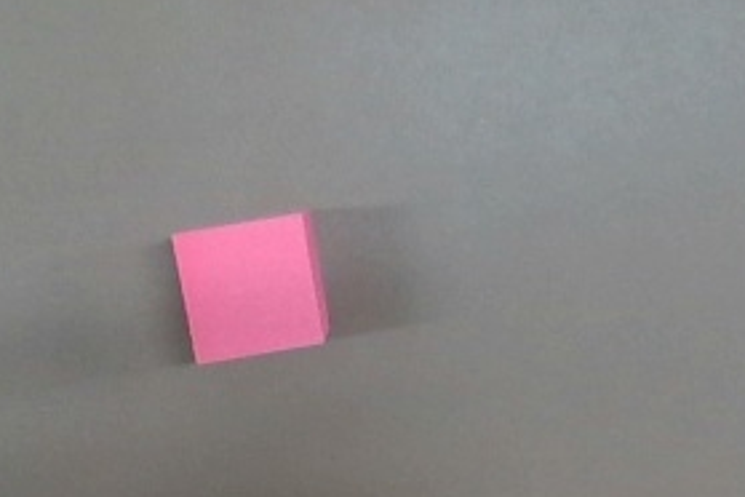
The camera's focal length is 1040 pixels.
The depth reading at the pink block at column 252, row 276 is 453 mm.
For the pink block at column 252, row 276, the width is 61 mm.
